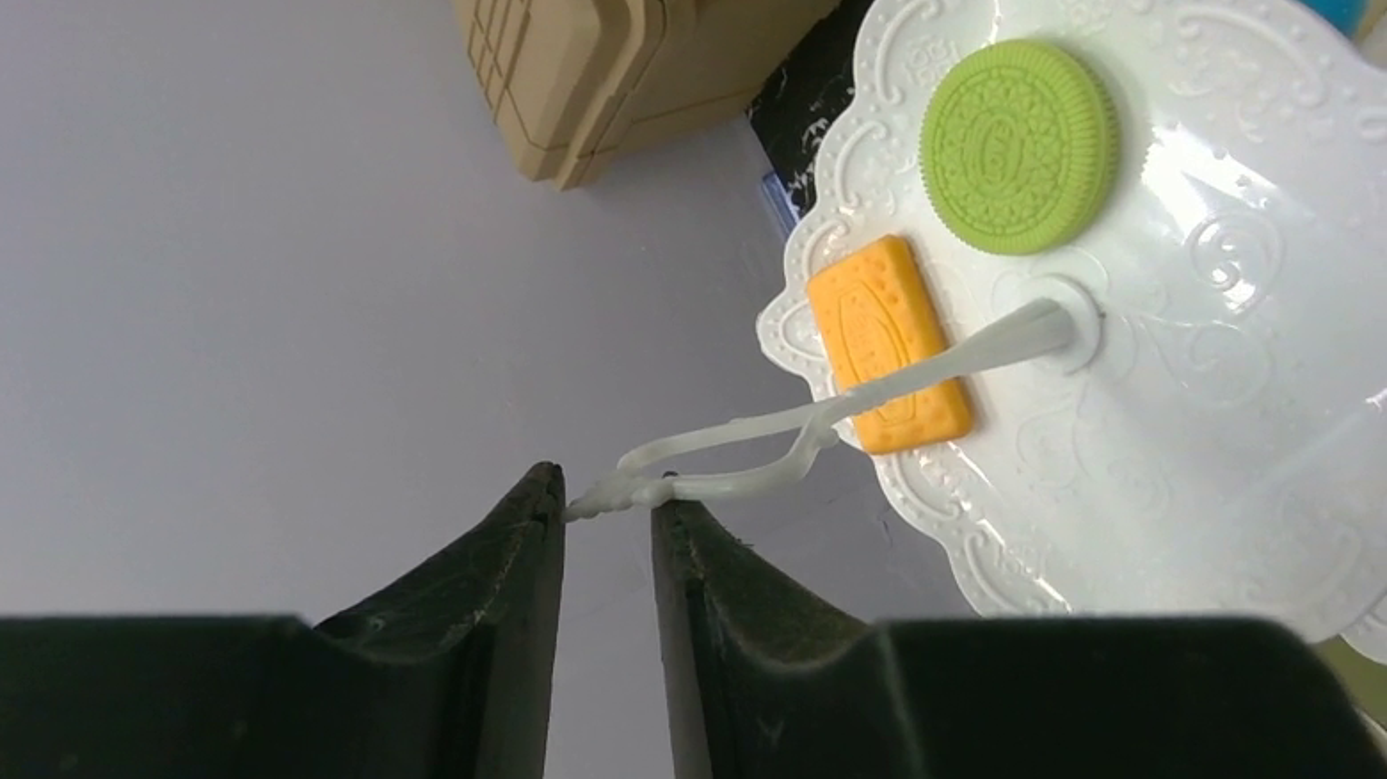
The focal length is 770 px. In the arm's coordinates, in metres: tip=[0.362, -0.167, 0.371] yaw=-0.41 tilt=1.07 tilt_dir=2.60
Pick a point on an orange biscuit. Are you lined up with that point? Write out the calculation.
Orange biscuit: at (870, 301)
Spot straight below the gripper: (982, 320)
Offset right in the picture ≈ -0.029 m
Offset up in the picture ≈ -0.011 m, after correcting for the viewing angle (in raw pixels, the point is above the landing spot)
Picture right, in the arm's axes = (cos(yaw), sin(yaw)) = (cos(-0.41), sin(-0.41)) = (0.917, -0.399)
Picture up, in the arm's axes = (-sin(yaw), cos(yaw)) = (0.399, 0.917)
Move = offset right × picture right + offset up × picture up = -0.029 × (0.917, -0.399) + (-0.011) × (0.399, 0.917) = (-0.031, 0.001) m
Goal = tip + move = (0.362, -0.167) + (-0.031, 0.001) = (0.331, -0.166) m
Distance to move = √((-0.031)² + 0.001²) = 0.031 m
Lined up (within 0.02 m)? 0.031 ≥ 0.02, so no
